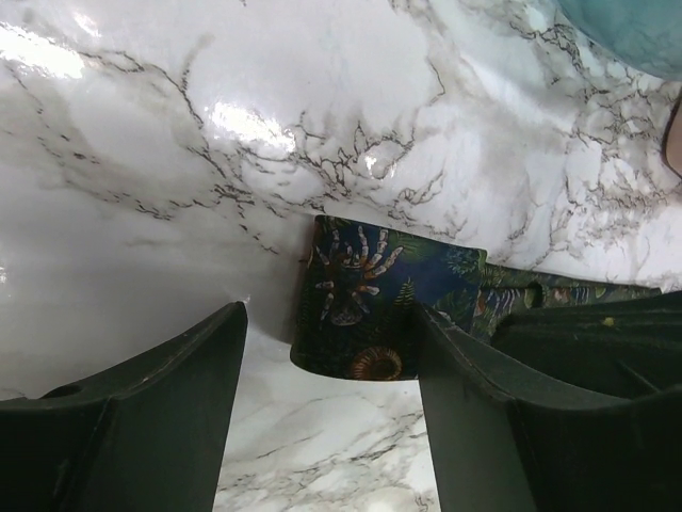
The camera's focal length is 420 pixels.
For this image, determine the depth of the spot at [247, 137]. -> 14.2 cm.
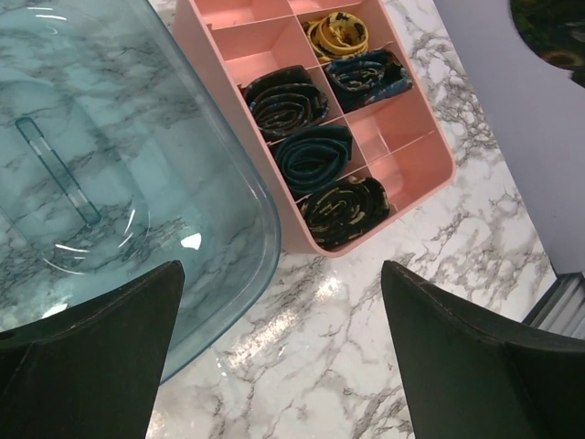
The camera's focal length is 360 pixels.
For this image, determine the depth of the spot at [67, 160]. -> 31.6 cm.
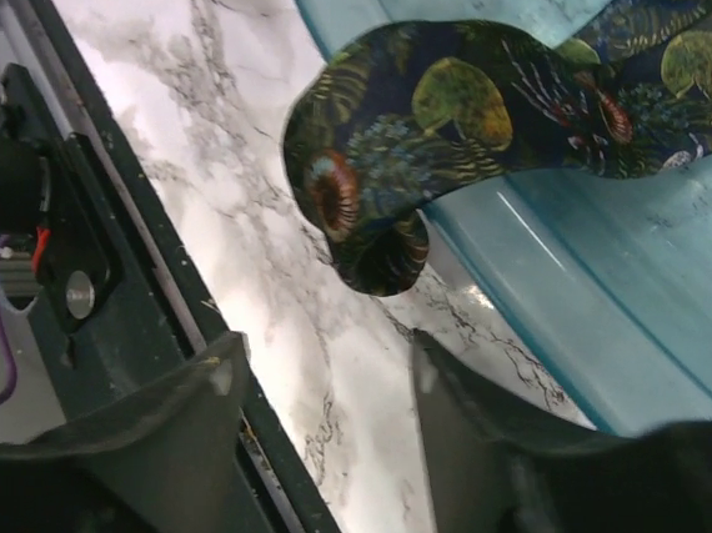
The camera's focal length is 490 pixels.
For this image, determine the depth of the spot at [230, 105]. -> 24.2 cm.
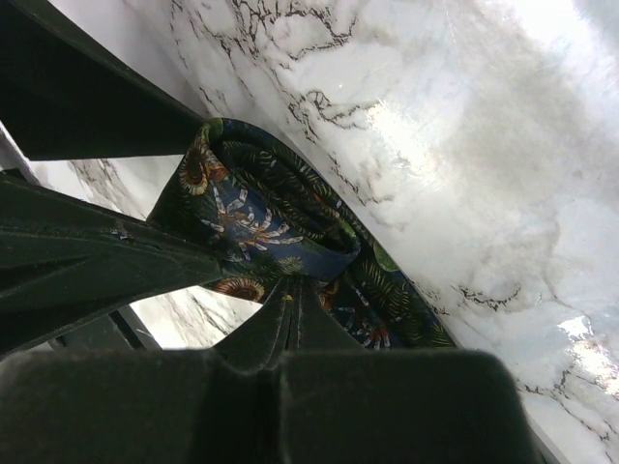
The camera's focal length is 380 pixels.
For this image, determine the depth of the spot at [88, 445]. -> 2.9 cm.
